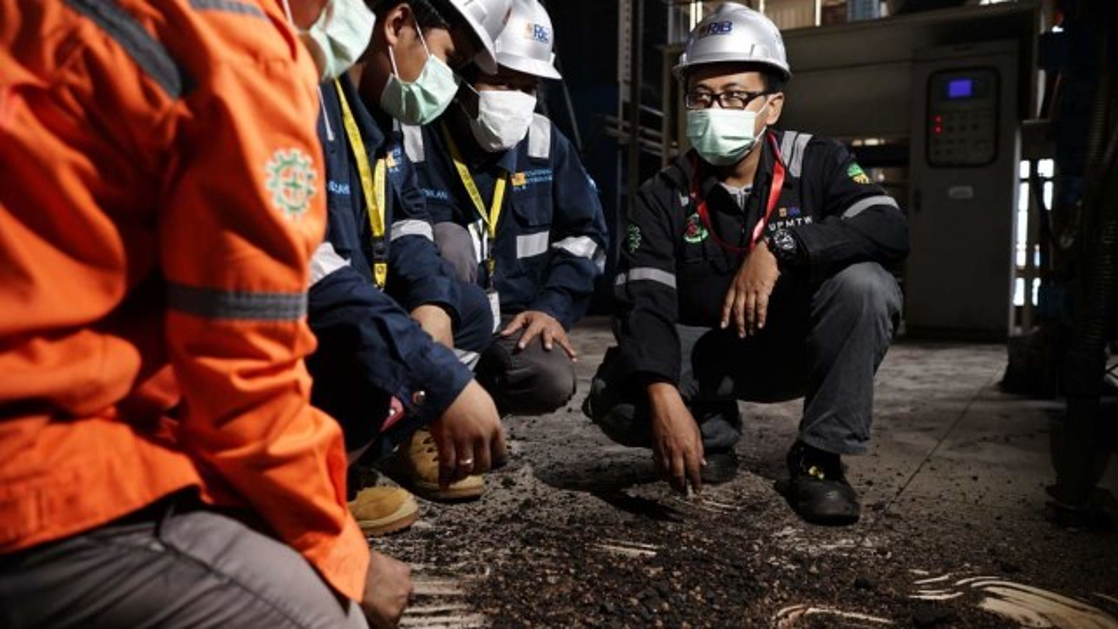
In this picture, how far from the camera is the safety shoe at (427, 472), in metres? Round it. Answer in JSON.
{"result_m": 2.1}
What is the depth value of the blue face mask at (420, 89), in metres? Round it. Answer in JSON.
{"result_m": 1.7}
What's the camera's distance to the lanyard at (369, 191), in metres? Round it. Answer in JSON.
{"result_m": 1.7}
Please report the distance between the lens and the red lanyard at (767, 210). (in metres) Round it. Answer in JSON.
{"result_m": 2.2}
